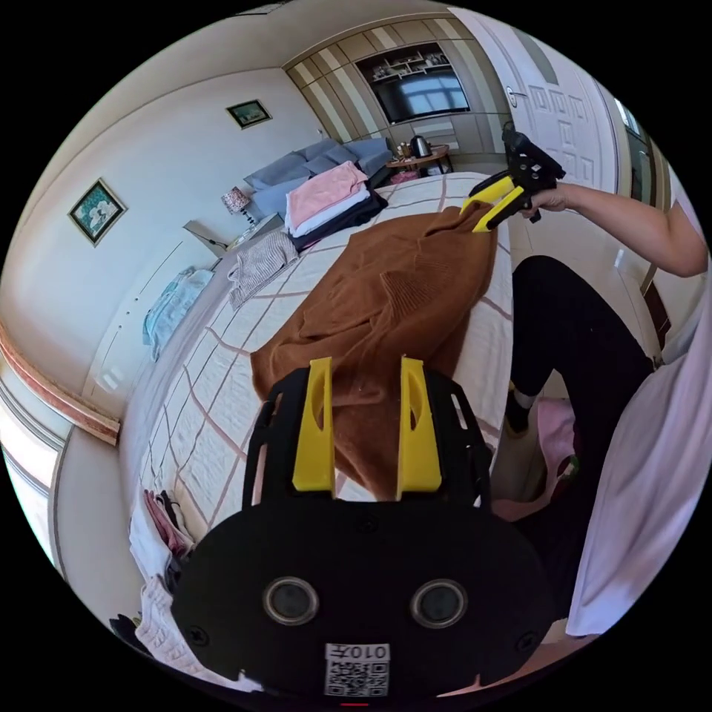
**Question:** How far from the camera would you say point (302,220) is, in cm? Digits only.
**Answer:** 60.7

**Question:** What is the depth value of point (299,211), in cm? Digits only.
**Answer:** 61.2

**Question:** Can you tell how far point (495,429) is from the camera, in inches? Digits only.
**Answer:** 9.6

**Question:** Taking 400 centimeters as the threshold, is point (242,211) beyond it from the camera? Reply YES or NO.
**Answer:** NO

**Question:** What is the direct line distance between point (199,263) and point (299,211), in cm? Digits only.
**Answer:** 178.8

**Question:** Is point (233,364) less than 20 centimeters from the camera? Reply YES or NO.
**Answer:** NO

